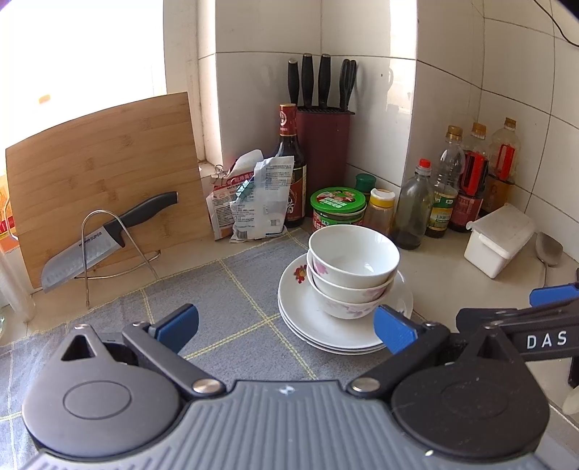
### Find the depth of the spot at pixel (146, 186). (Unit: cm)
About 37.6 centimeters

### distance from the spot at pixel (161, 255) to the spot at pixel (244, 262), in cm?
About 16.5 centimeters

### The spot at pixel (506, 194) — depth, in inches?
About 20.9 inches

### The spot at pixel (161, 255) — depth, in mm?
About 473 millimeters

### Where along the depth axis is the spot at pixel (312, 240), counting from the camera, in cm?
About 31.7 centimeters

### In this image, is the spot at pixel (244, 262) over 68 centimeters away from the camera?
No

